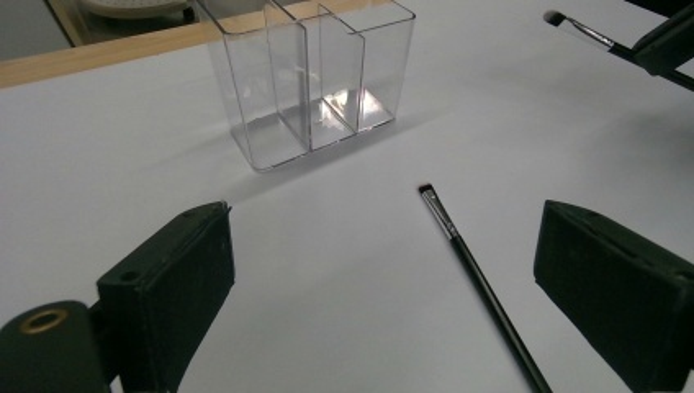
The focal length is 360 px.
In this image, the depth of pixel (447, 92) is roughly 33.0 cm.
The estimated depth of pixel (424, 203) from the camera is 24.3 cm.
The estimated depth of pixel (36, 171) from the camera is 24.8 cm.
